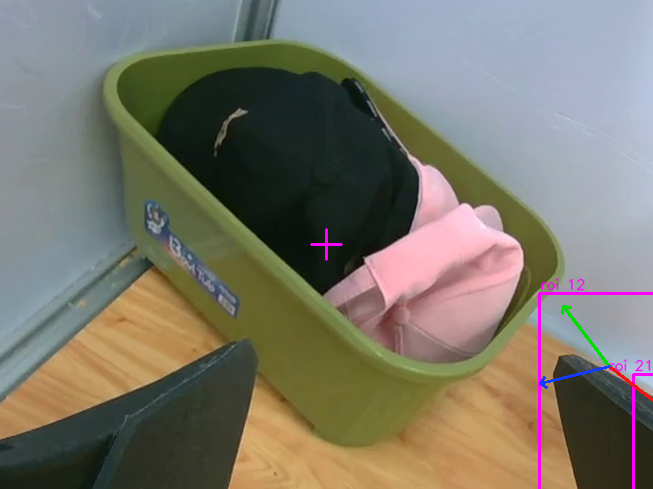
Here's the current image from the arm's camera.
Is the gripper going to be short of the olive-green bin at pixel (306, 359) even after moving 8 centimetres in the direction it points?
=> Yep.
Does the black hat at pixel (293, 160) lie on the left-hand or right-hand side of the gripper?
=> Left.
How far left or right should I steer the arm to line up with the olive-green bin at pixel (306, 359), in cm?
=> 7.6 centimetres left.
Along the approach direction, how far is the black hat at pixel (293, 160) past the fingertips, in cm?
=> 21.2 centimetres.
